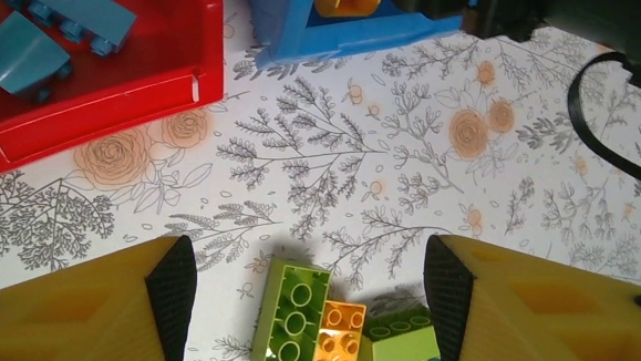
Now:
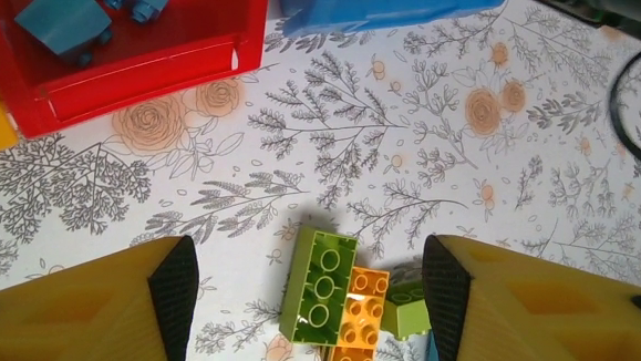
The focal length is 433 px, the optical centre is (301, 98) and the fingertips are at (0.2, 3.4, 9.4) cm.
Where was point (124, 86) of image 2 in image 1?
[81, 123]
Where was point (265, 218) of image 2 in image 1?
[235, 251]
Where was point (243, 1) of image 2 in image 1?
[199, 35]
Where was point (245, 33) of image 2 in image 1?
[203, 66]
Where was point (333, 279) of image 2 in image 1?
[305, 314]
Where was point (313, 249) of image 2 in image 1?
[283, 284]
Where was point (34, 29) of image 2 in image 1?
out of view
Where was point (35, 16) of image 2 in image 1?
out of view
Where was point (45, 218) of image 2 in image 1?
[3, 258]
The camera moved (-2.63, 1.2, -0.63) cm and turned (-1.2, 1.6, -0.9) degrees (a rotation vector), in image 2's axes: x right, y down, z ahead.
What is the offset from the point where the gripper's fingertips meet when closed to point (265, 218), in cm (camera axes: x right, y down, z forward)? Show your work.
Match in image 1: (235, 251)
Lens distortion: small
Corrected for the turn = (235, 251) rotated by (1.2, -1.6, 0.9) degrees = (221, 240)
Disparity in x = 221 - 265 = -44 px
Pixels from centre = 221 - 301 = -80 px
Depth = (focal length × move right - pixels from centre × move ahead) / disparity = (433 × (-2.63) - (-80) × (-0.63)) / (-44) = (-1138.79 - 50.4) / (-44) = -1189.19 / (-44) = 27.0 cm
Right of the camera = (x - centre x) × depth / focal length = (265 - 301) × 27.0 / 433 = -2.2 cm
Down from the camera = (y - centre y) × depth / focal length = (218 - 98) × 27.0 / 433 = 7.5 cm
Offset = (right, down, depth) - fingertips = (-2.2, 7.5, 27.0) - (0.2, 3.4, 9.4) = (-2.4, 4.1, 17.6) cm
If I closed now, would that point be between the fingertips? no
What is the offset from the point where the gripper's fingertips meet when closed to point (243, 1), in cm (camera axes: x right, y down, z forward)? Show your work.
Match in image 1: (199, 35)
Lens distortion: small
Corrected for the turn = (199, 35) rotated by (1.2, -1.6, 0.9) degrees = (187, 24)
Disparity in x = 187 - 243 = -56 px
Pixels from centre = 187 - 301 = -114 px
Depth = (focal length × move right - pixels from centre × move ahead) / disparity = (433 × (-2.63) - (-114) × (-0.63)) / (-56) = (-1138.79 - 71.82) / (-56) = -1210.61 / (-56) = 21.6 cm
Right of the camera = (x - centre x) × depth / focal length = (243 - 301) × 21.6 / 433 = -2.9 cm
Down from the camera = (y - centre y) × depth / focal length = (1 - 98) × 21.6 / 433 = -4.8 cm
Offset = (right, down, depth) - fingertips = (-2.9, -4.8, 21.6) - (0.2, 3.4, 9.4) = (-3.1, -8.2, 12.2) cm
If I closed now, would that point be between the fingertips? no
